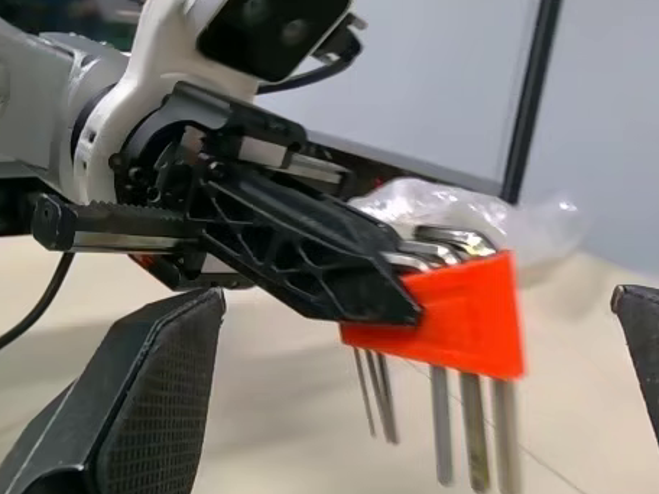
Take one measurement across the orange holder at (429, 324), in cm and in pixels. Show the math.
Actual span ≈ 4.0 cm
Edge pixels: (342, 334), (517, 314)
Span in the image = √((517 − 342)² + (334 − 314)²) = 176 px
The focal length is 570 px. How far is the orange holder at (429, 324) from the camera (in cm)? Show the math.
Distance = focal length × actual span ÷ span in the image = 570 × 4.0 ÷ 176 = 13.0 cm
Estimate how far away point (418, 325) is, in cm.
12.5
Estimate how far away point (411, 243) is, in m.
0.134
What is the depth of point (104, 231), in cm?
12.9
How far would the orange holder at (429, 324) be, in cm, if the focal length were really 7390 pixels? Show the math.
Distance = focal length × actual span ÷ span in the image = 7390 × 4.0 ÷ 176 = 168.0 cm
